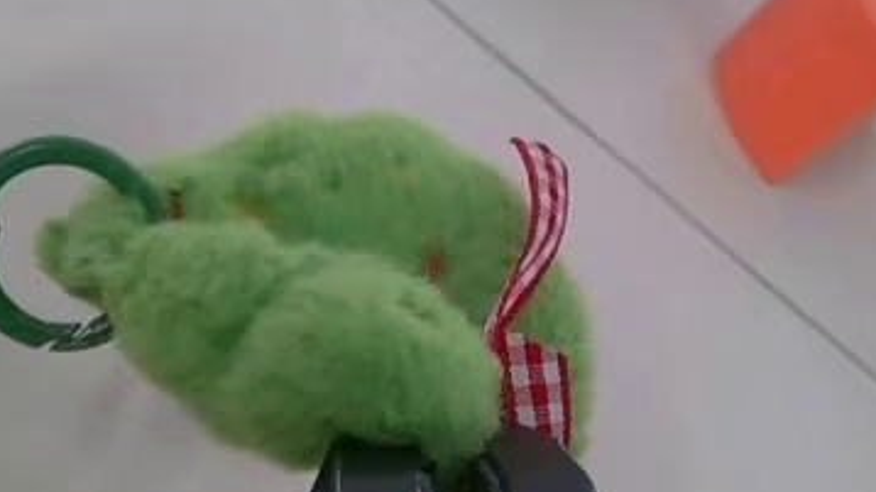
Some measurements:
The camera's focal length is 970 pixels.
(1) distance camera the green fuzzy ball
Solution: 3.5 inches
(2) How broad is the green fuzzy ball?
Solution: 2.0 inches
